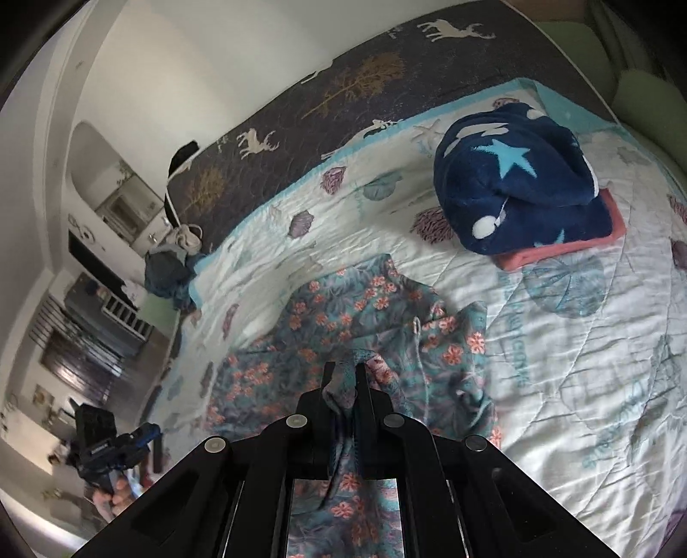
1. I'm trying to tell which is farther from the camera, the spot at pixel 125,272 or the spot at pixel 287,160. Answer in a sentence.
When the spot at pixel 125,272 and the spot at pixel 287,160 are compared by camera distance, the farther is the spot at pixel 125,272.
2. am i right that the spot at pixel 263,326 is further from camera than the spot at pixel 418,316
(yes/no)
yes
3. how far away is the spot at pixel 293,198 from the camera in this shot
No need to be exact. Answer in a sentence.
The photo places the spot at pixel 293,198 at a depth of 78 cm.
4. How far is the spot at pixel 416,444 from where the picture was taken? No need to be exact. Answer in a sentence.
The distance from the camera to the spot at pixel 416,444 is 6 cm.
